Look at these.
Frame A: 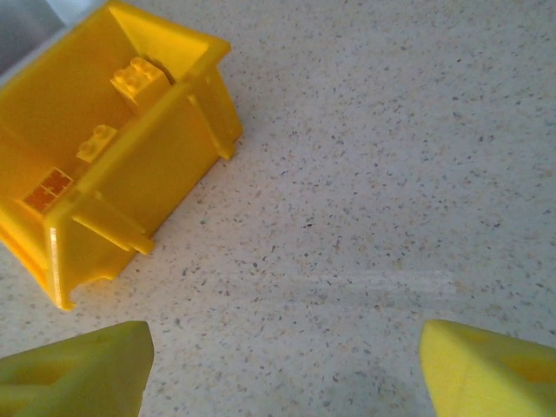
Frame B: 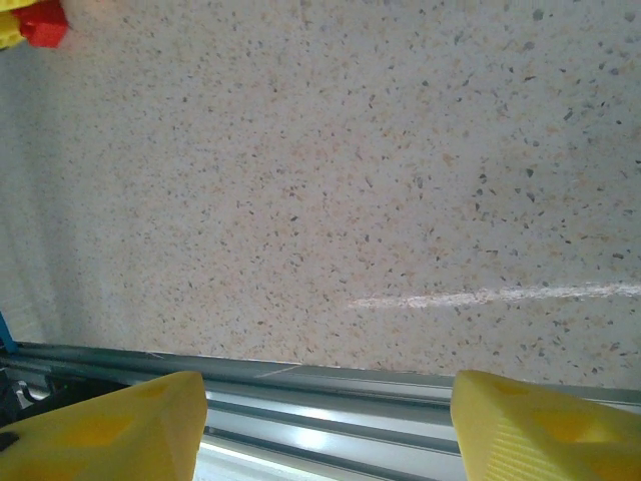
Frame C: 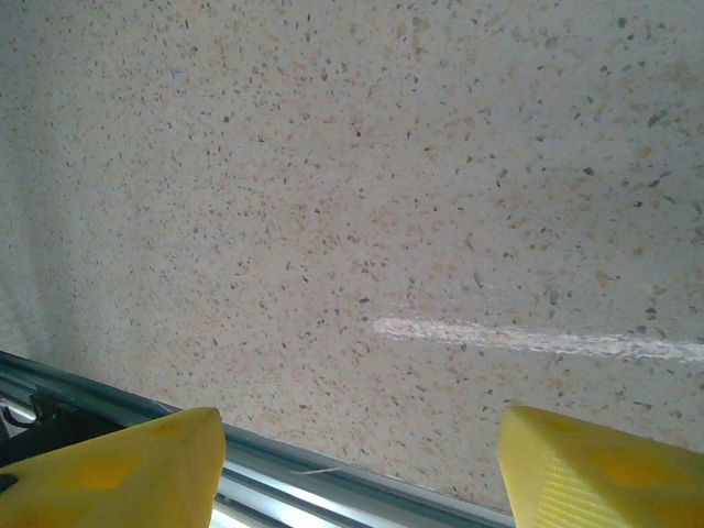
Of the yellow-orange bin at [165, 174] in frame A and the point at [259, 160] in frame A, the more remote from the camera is the point at [259, 160] in frame A.
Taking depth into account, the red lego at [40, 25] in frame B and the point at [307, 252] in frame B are 27.6 cm apart.
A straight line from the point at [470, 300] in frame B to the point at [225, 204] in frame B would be 16.3 cm long.
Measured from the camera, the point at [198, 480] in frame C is 8.0 cm away.
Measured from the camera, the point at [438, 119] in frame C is 15.3 cm away.
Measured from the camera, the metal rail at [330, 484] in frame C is 25.5 cm away.
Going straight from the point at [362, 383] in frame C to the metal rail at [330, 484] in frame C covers 8.6 cm.
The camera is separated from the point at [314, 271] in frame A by 20.8 cm.
